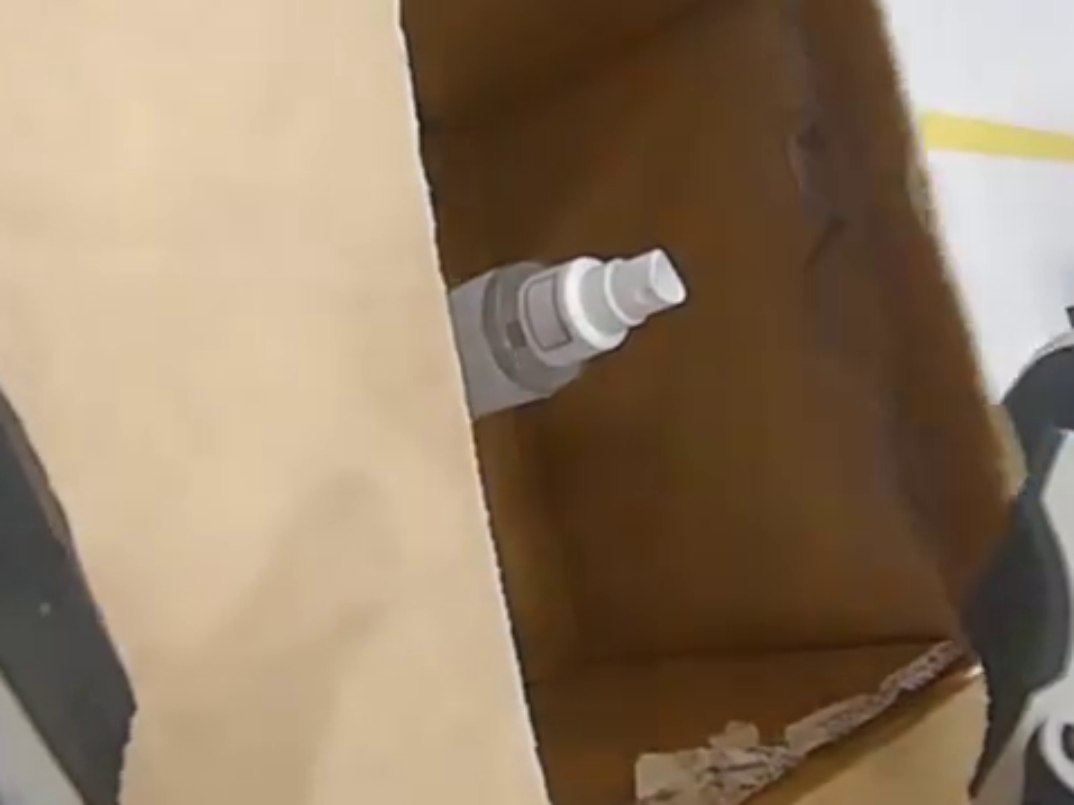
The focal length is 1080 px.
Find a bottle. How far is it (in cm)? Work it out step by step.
Position in the image: (569, 313)
Endpoints: (548, 263), (583, 368)
Size in the image = sqrt((583 - 548)^2 + (368 - 263)^2) = 111 px
Actual size ≈ 2.9 cm
Depth = focal length * actual size / size in the image = 1080 * 2.9 / 111 = 28.2 cm
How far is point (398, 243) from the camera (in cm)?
19.4
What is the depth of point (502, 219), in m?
0.431
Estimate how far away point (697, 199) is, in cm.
38.2
